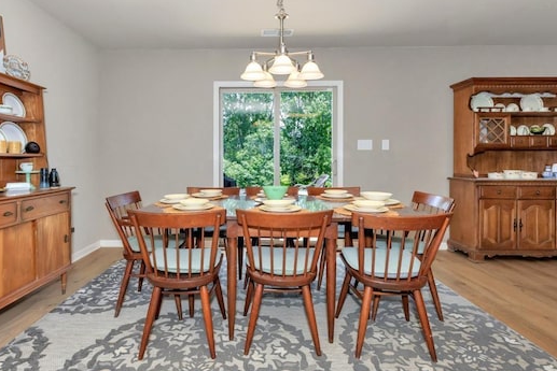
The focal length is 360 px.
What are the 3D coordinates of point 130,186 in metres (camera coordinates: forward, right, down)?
(4.35, -1.84, 0.01)

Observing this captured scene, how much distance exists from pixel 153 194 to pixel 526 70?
4756 mm

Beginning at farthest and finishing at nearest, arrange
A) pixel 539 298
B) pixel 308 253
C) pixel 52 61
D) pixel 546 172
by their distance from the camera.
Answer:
pixel 546 172, pixel 52 61, pixel 539 298, pixel 308 253

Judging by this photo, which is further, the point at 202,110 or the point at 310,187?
the point at 202,110

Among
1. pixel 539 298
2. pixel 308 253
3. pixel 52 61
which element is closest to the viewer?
pixel 308 253

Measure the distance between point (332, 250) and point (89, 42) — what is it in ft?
12.4

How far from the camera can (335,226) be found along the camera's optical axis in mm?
2029

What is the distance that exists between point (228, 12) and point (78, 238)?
112 inches

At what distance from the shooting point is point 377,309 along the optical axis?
2.43 meters

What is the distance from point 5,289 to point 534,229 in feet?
15.5

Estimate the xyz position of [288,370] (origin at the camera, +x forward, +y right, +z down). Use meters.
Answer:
(1.76, 0.05, 0.92)

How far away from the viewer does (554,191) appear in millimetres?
3879

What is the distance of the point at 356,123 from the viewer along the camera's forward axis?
173 inches

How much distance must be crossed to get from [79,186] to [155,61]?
1749 millimetres

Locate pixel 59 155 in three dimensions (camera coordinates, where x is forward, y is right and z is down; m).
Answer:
(3.50, -2.21, -0.30)

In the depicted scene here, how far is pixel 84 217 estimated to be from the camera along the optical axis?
3974 millimetres

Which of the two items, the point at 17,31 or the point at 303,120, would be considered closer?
the point at 17,31

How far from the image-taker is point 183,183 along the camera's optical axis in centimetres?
438

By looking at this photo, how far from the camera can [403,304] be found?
2.39m

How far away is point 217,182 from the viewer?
440 cm

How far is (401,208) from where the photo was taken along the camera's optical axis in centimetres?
239

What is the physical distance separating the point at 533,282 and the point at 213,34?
12.9 ft
